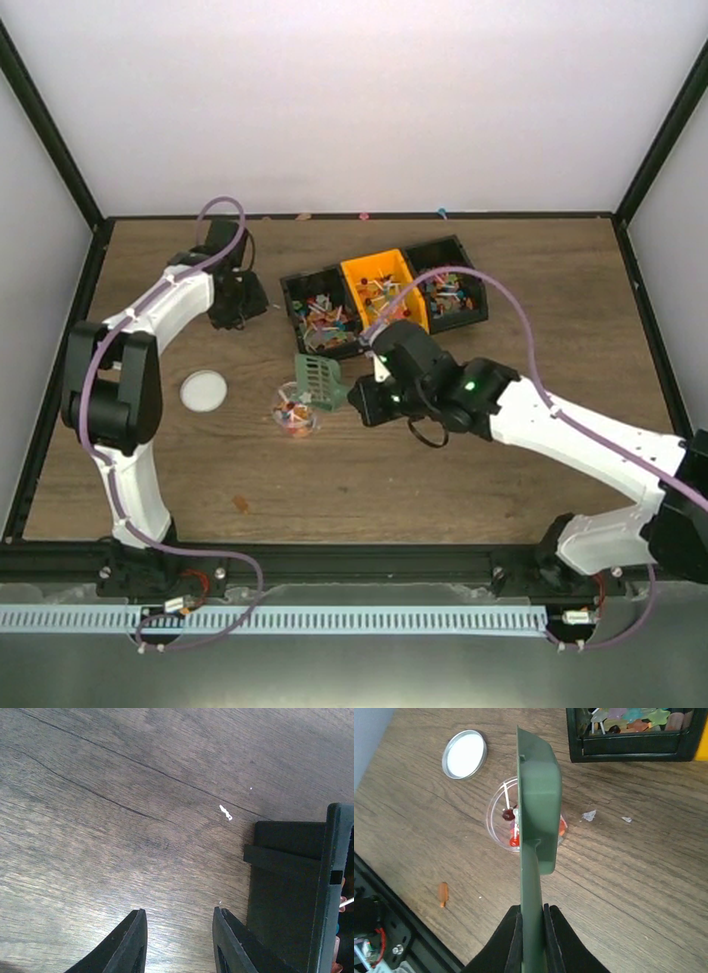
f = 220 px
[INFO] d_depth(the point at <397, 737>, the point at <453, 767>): 8.7 cm
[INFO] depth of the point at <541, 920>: 8.1 cm
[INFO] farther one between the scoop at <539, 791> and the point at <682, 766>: The point at <682, 766>
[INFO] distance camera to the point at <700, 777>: 22.2 cm
